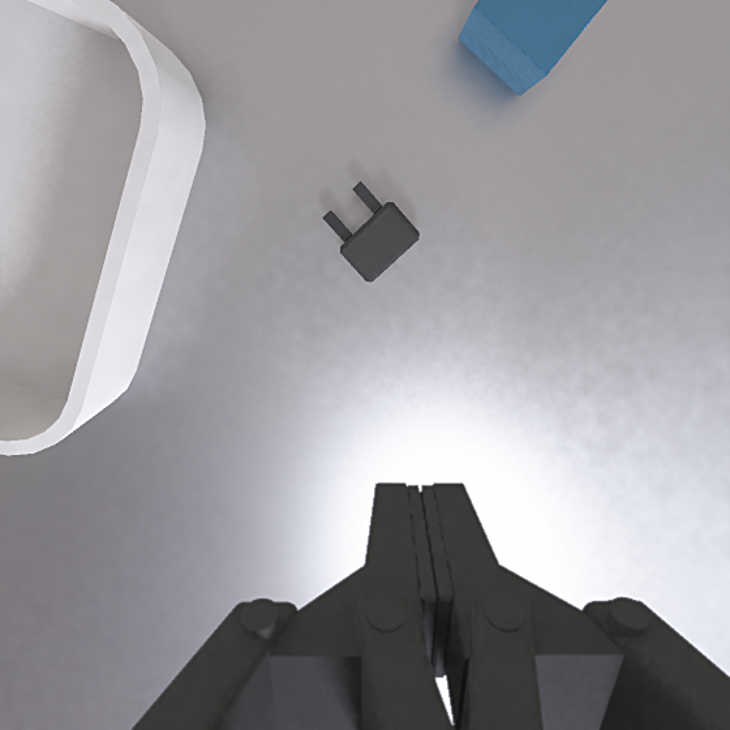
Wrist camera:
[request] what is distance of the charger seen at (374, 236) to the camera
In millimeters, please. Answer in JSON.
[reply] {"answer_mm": 281}
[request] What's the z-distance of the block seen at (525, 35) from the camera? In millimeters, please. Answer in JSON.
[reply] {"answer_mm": 230}
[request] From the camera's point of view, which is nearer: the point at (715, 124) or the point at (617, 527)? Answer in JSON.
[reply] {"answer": "point at (715, 124)"}
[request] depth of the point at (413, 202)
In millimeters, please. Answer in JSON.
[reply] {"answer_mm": 291}
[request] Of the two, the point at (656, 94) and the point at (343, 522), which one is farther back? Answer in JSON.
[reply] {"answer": "point at (343, 522)"}
